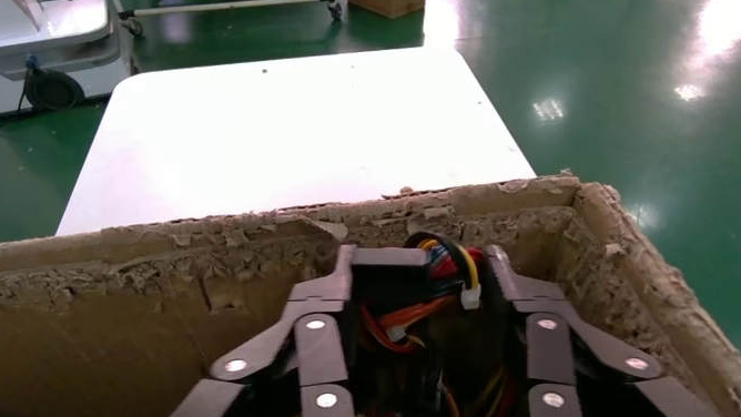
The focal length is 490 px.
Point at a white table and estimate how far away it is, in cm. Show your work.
Pixel: (292, 119)
Endpoints: (87, 156), (494, 109)
Apparent size = √((494 - 87)² + (156 - 109)²) = 410 px
Real size ≈ 56.9 cm
Distance from the camera = focal length · real size / apparent size = 490 · 56.9 / 410 = 68.0 cm
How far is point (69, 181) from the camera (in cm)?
173.2
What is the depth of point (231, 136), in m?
0.670
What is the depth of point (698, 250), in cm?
147.7
